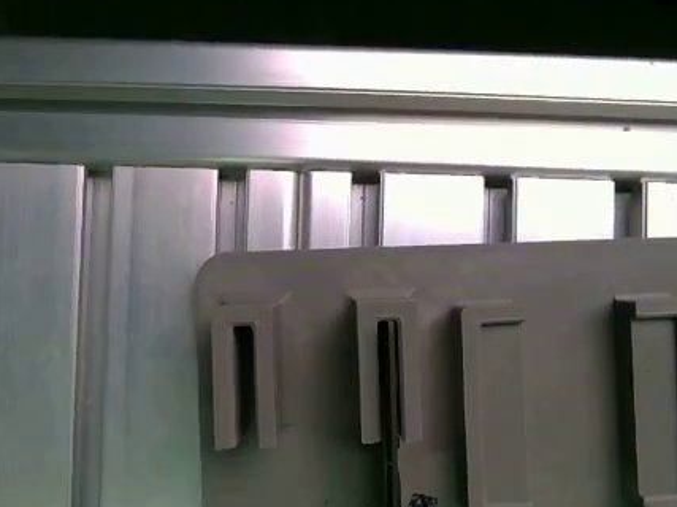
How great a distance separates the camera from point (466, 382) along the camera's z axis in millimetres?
168

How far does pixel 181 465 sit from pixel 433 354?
7.9 centimetres

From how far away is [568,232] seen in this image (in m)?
0.185

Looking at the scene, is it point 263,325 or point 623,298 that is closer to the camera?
point 263,325

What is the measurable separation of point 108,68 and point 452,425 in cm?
14.2

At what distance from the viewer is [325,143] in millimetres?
186

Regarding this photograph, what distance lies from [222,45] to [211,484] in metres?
0.127

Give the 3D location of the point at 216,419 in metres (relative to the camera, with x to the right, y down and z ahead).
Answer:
(-0.030, 0.041, 0.154)

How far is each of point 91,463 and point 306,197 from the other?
0.099 m

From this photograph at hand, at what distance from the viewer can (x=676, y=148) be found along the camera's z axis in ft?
0.618

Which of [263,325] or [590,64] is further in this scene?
[590,64]

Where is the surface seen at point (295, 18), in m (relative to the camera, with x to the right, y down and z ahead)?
(-0.066, -0.363, 0.975)

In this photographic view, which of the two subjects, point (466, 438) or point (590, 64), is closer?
point (466, 438)

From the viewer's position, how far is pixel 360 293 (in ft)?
0.581

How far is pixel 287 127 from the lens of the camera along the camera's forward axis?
185 millimetres

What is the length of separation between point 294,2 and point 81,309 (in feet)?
2.925

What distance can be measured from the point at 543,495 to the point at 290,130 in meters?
0.128

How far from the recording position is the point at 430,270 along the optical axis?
0.586 ft

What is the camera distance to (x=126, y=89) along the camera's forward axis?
18.4 cm

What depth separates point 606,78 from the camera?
0.614ft

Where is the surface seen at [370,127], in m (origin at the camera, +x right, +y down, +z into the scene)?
(0.009, -0.037, 0.186)
